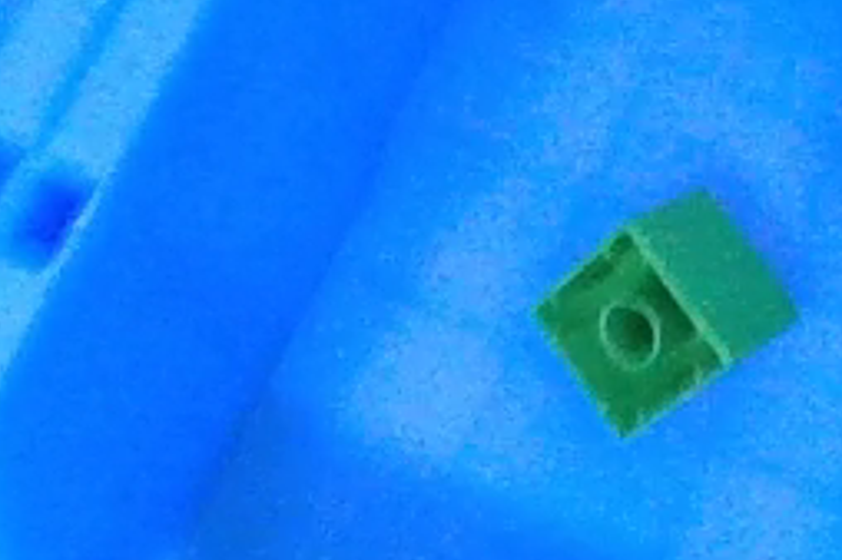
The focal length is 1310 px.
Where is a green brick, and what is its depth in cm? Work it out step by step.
Pixel: (677, 299)
Opposite edges: (575, 367), (750, 248)
Size in pixels = √((750 − 575)² + (367 − 248)²) = 212 px
Physical size ≈ 4.0 cm
Distance from the camera = focal length × physical size ÷ size in pixels = 1310 × 4.0 ÷ 212 = 24.7 cm
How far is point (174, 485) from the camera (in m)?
0.24
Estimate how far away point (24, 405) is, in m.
0.17
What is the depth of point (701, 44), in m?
0.27
